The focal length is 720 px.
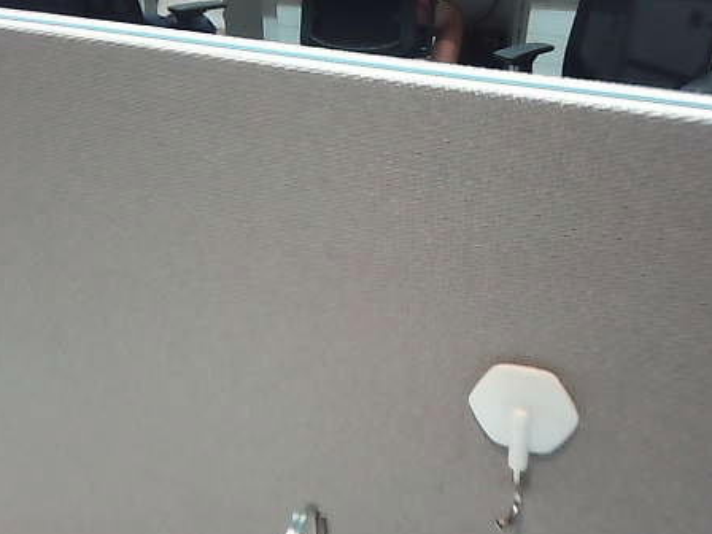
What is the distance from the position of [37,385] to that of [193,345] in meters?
0.091

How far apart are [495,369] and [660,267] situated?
55 millimetres

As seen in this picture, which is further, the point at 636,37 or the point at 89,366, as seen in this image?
the point at 636,37

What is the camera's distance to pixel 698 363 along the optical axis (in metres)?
0.185

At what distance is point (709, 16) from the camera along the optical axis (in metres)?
2.091

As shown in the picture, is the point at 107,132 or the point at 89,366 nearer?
the point at 107,132

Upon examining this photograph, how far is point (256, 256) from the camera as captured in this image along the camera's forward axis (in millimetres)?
225

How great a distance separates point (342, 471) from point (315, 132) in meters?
0.124

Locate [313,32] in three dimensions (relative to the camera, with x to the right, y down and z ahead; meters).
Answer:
(-0.143, -0.792, 2.494)

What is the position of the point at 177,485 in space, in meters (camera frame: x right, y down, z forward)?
(-0.074, 0.091, 0.297)

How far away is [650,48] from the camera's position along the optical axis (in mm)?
2176

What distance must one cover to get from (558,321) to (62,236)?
0.170 metres

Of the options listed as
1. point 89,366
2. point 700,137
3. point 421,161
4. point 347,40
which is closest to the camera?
point 700,137

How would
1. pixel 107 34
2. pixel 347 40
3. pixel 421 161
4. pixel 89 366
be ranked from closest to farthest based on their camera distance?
pixel 421 161 < pixel 107 34 < pixel 89 366 < pixel 347 40

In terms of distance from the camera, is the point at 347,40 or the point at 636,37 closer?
the point at 636,37

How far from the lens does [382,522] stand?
0.259m

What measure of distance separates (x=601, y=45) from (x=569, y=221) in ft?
7.417

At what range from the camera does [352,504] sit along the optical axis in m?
0.261

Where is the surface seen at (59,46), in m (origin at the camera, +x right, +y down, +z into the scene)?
(-0.087, -0.065, 0.218)

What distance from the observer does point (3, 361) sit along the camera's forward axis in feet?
0.995

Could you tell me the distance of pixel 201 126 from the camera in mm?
211

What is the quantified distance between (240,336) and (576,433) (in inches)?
4.40

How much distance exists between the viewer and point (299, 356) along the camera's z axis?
23.8 cm
